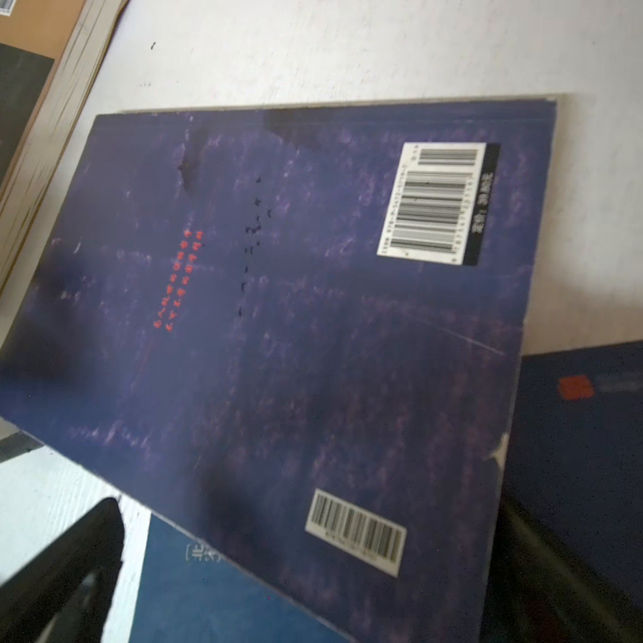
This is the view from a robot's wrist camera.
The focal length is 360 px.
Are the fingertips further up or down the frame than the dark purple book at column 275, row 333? down
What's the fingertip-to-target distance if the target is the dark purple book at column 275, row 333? about 5.2 centimetres
